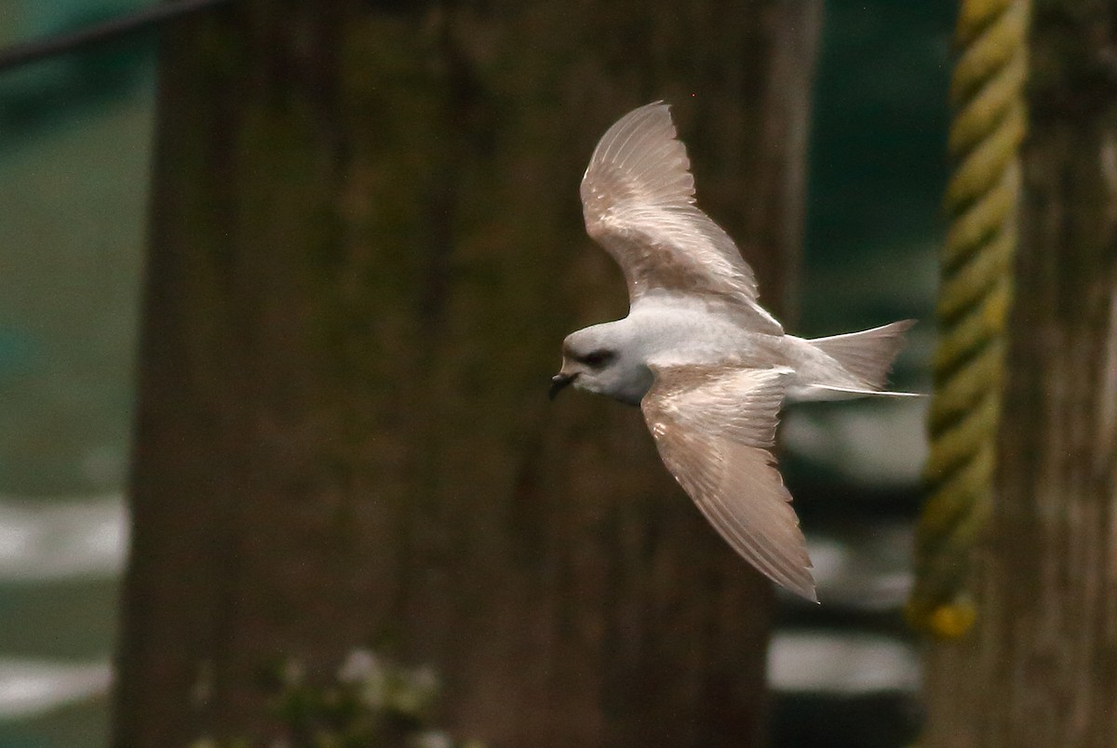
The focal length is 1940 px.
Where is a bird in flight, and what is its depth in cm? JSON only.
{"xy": [705, 346], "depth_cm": 115.6}
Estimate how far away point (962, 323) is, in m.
1.35
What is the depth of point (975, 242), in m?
1.28
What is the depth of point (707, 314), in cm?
118.3
